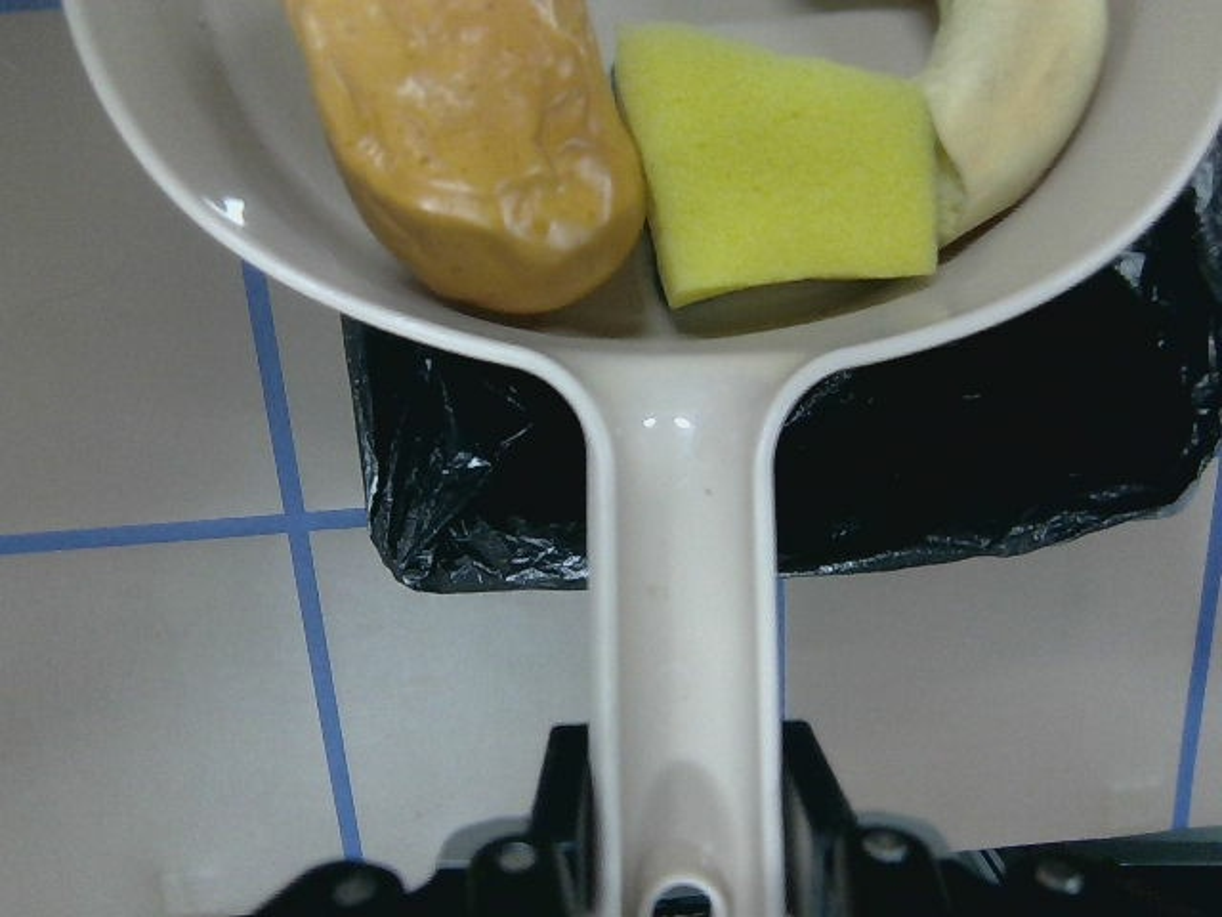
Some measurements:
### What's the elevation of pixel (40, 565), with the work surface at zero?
roughly 0 cm

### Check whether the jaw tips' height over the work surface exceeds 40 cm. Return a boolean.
false

